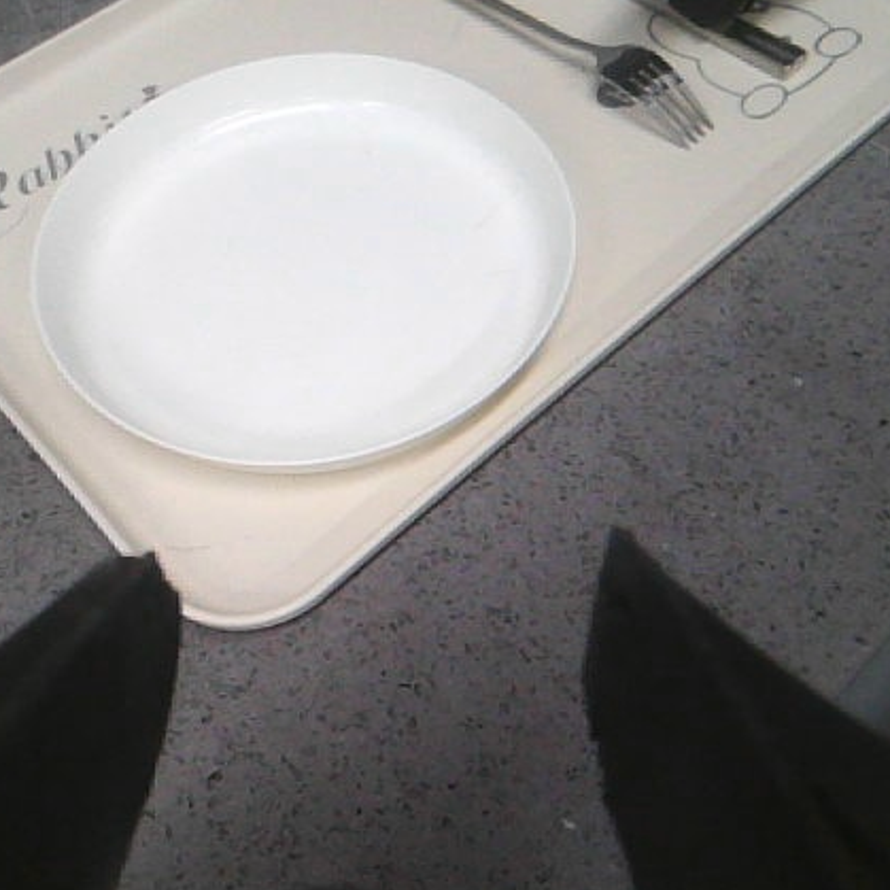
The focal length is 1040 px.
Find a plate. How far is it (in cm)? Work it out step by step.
Position in the image: (311, 253)
Opposite edges: (35, 262), (572, 262)
Size in pixels = 572 − 35 = 537 px
Real size ≈ 18.1 cm
Distance from the camera = focal length × real size ÷ size in pixels = 1040 × 18.1 ÷ 537 = 35.1 cm
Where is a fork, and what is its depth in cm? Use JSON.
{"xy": [631, 73], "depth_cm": 40.6}
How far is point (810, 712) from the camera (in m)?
0.085
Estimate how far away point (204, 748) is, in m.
0.280
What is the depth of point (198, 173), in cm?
39.6
